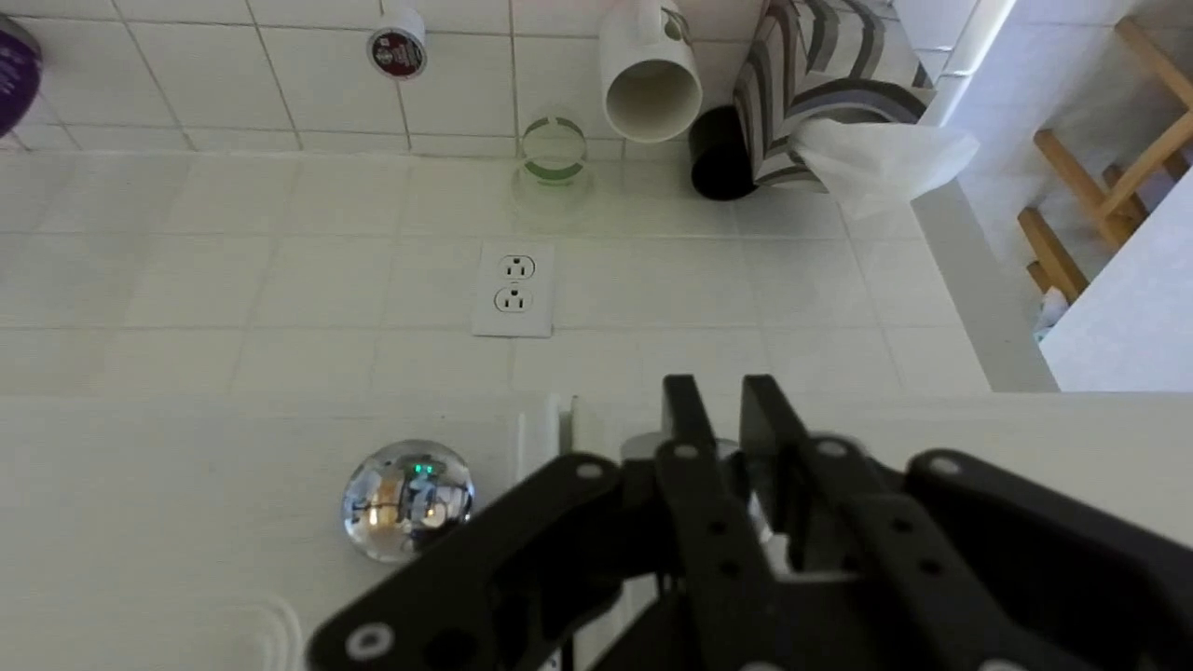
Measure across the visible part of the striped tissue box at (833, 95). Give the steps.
Actual size ≈ 17.4 cm
Opposite edges: (734, 95), (934, 95)
Size in pixels = 934 - 734 = 200 px
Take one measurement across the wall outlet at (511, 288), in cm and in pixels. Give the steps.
Actual size ≈ 7.0 cm
Opposite edges: (476, 286), (553, 291)
Size in pixels = sqrt((553 - 476)^2 + (291 - 286)^2) = 77 px
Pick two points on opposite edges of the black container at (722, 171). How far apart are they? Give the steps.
Actual size ≈ 8.7 cm
Opposite edges: (706, 113), (728, 200)
Size in pixels = sqrt((728 - 706)^2 + (200 - 113)^2) = 90 px
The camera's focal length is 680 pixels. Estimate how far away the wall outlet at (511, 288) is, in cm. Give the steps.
Depth = focal length * actual size / size in pixels = 680 * 7.0 / 77 = 61.8 cm
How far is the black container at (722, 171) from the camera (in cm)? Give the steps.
Depth = focal length * actual size / size in pixels = 680 * 8.7 / 90 = 65.7 cm
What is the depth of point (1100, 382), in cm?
59.8
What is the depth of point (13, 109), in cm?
57.0
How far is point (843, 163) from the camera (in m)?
0.556
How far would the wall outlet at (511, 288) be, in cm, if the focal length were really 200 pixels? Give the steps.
Depth = focal length * actual size / size in pixels = 200 * 7.0 / 77 = 18.2 cm
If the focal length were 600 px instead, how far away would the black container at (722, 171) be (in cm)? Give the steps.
Depth = focal length * actual size / size in pixels = 600 * 8.7 / 90 = 58.0 cm
